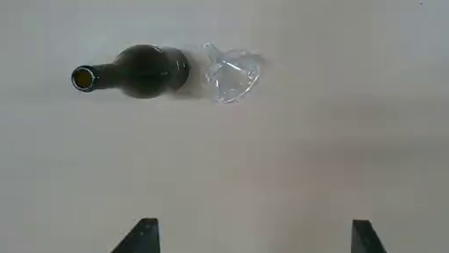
To point straight at the bottle at (x=145, y=71), the robot's hand shifts in its camera picture up.
The bottle at (x=145, y=71) appears at a camera distance of 49 centimetres.
